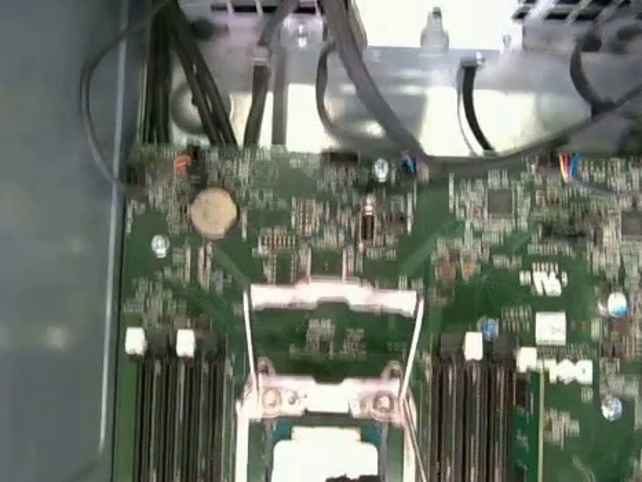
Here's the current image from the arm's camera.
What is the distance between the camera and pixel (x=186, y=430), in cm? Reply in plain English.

In this image, the depth of pixel (x=186, y=430) is roughly 22.5 cm.

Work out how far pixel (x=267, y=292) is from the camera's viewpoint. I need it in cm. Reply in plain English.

Pixel (x=267, y=292) sits 22.4 cm from the camera.

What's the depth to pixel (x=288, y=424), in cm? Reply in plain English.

In camera coordinates, pixel (x=288, y=424) has a depth of 22.2 cm.

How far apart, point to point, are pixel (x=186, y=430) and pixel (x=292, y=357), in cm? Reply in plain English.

The actual distance between pixel (x=186, y=430) and pixel (x=292, y=357) is close to 5.4 cm.

